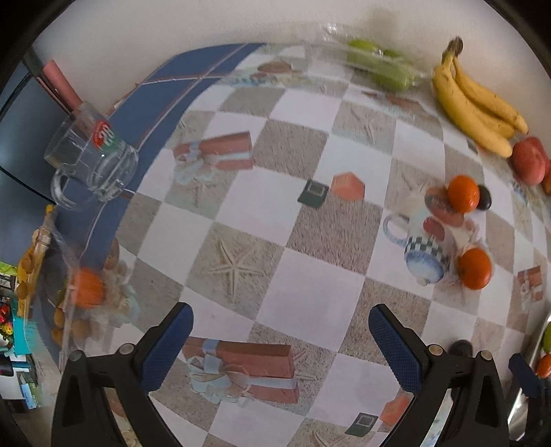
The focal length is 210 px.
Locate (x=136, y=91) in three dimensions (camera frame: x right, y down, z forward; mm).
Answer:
(-309, -325, 290)

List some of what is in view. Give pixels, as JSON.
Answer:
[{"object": "glass mug", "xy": [91, 158]}, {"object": "bananas", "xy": [477, 100]}, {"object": "clear bag", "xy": [79, 292]}]

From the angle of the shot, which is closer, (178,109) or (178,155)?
(178,155)

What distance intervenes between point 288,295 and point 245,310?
0.035 m

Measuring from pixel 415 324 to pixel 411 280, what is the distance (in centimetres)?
3.7

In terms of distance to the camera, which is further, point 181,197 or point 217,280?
point 181,197

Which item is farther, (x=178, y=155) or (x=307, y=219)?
(x=178, y=155)

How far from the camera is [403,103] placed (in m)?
0.200

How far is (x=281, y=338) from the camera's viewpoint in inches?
5.72

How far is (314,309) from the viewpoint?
5.88 inches

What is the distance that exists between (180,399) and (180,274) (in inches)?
4.59

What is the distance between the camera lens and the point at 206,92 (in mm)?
225

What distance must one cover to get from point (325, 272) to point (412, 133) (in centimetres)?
18.8

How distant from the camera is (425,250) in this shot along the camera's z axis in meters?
0.151

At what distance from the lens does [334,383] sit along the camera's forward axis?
13.1cm

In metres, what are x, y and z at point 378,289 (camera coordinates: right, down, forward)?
(0.077, 0.037, 0.148)

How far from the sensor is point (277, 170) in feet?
0.602

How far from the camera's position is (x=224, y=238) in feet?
0.562
